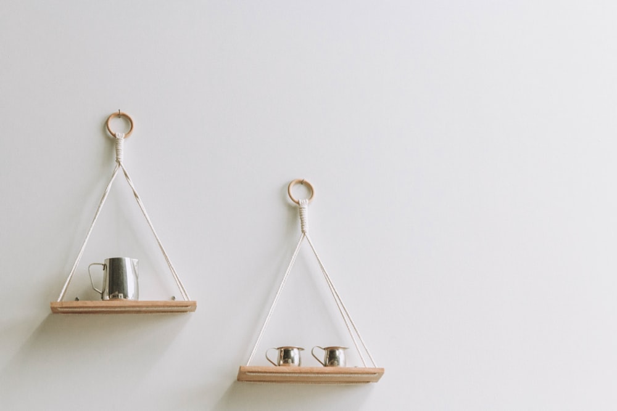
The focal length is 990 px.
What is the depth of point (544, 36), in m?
2.875
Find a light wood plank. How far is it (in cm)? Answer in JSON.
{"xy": [121, 307], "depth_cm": 226.4}
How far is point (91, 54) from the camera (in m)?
2.543
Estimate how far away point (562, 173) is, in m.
2.772
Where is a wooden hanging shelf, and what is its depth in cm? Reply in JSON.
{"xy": [309, 374], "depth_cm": 230.0}
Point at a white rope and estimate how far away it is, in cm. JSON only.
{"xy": [141, 207], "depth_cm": 244.4}
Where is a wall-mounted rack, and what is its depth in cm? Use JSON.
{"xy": [311, 371], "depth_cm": 228.8}
